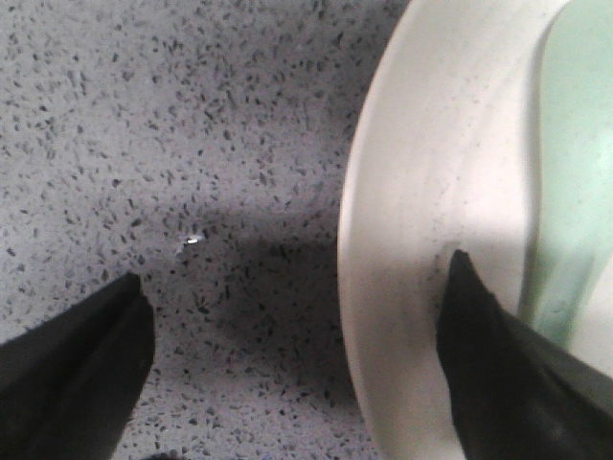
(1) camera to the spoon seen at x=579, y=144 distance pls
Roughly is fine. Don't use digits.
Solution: Twelve centimetres.
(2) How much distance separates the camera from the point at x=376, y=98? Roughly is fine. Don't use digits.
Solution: Ten centimetres.
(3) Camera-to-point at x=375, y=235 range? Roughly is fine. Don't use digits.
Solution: Eleven centimetres.
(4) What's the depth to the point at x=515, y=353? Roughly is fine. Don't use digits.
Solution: Eight centimetres.
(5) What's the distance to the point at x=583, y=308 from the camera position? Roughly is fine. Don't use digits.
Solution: Thirteen centimetres.
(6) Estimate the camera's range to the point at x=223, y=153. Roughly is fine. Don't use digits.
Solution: Fourteen centimetres.
